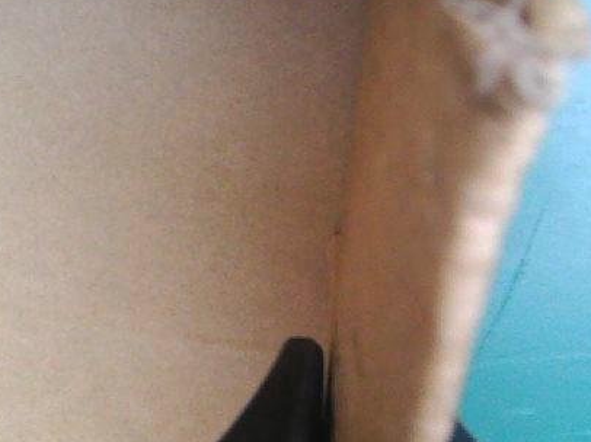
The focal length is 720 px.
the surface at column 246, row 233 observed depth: 162 millimetres
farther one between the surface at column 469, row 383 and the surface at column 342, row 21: The surface at column 469, row 383
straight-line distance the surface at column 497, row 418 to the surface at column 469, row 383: 12 millimetres
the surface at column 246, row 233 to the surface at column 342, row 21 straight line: 51 millimetres
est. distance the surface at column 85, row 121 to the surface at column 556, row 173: 102 millimetres
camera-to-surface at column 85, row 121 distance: 156 millimetres
